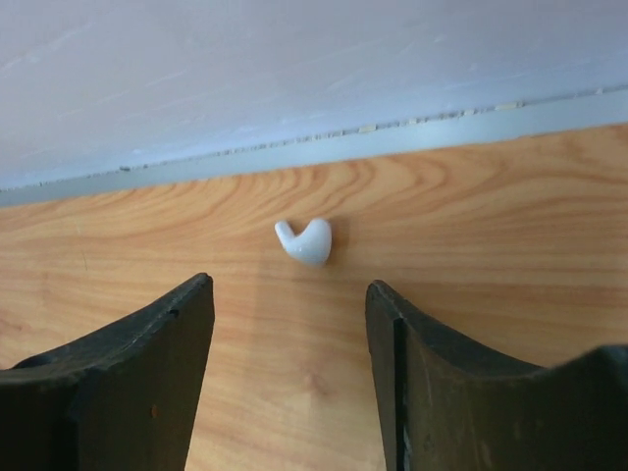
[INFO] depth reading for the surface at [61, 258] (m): 0.286
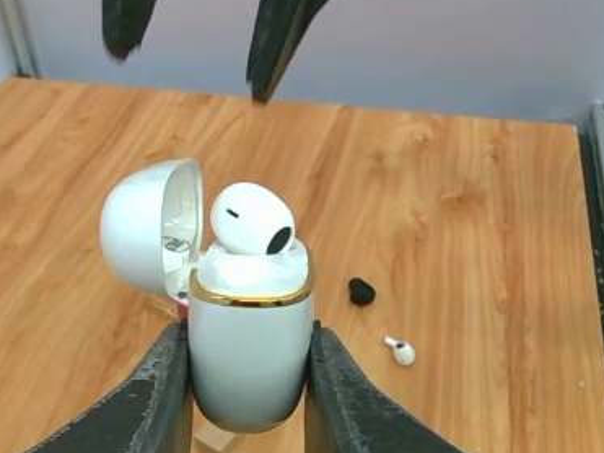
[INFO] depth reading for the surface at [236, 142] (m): 0.779
